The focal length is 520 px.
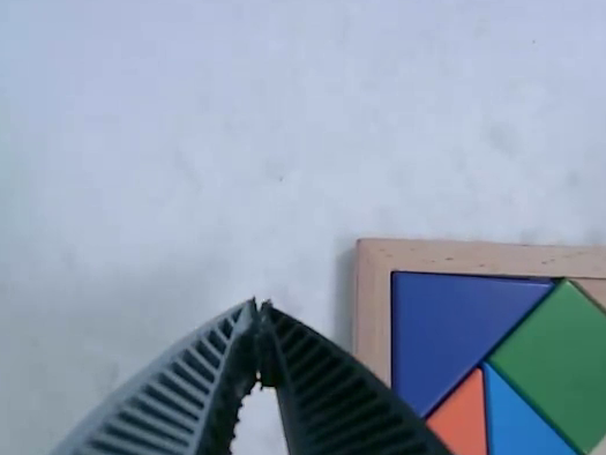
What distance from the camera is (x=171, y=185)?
0.510 ft

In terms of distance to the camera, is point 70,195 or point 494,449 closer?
point 494,449

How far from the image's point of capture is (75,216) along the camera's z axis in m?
0.151

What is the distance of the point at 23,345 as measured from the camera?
14.1 cm

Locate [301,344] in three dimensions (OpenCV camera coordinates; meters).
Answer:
(0.000, 0.024, 0.108)

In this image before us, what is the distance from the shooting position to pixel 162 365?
99 mm

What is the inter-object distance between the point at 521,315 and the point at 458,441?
0.118 ft

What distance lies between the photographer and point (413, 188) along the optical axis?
0.160 metres

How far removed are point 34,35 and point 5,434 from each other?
0.121 m

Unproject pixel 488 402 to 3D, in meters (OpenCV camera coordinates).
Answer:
(0.046, 0.043, 0.134)

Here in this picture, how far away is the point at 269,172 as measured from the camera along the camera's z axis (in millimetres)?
159

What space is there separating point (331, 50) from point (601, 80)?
0.286 feet

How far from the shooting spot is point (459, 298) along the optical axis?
0.465 feet

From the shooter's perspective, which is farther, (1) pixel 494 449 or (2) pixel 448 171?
(2) pixel 448 171

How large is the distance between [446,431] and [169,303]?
0.262ft

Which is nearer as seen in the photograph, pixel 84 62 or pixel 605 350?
pixel 605 350

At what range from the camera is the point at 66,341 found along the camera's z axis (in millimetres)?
142
